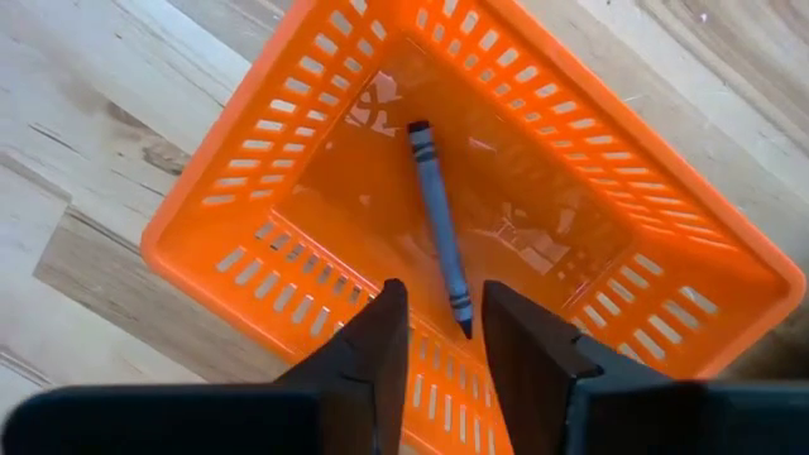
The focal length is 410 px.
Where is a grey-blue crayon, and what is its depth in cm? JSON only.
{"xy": [435, 216], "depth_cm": 15.9}
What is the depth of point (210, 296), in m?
0.12
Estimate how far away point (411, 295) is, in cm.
17.5
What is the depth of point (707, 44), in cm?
14.8
